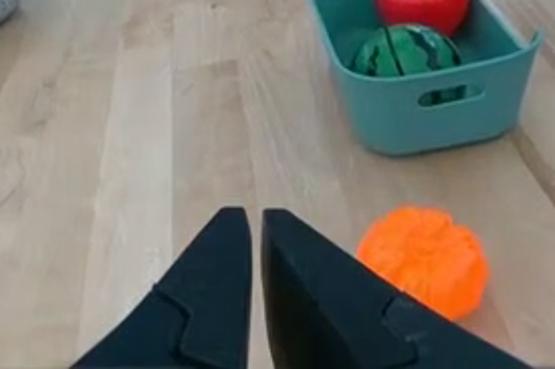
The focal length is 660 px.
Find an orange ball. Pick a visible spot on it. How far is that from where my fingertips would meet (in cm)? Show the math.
Where the fingertips would meet: at (259, 243), depth ≈ 11.0 cm
Orange ball: at (420, 251), depth ≈ 26.1 cm
Forward = object depth − fingertip depth = 26.1 − 11.0 = 15.1 cm
Right of the fingertips ≈ 7.9 cm
Down from the fingertips ≈ 3.0 cm
Distance = √(forward² + right² + down²) = √(15.1² + 7.9² + 3.0²) = 17.3 cm
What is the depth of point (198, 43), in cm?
51.3
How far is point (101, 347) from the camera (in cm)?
6.3
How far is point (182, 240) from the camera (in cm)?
34.7
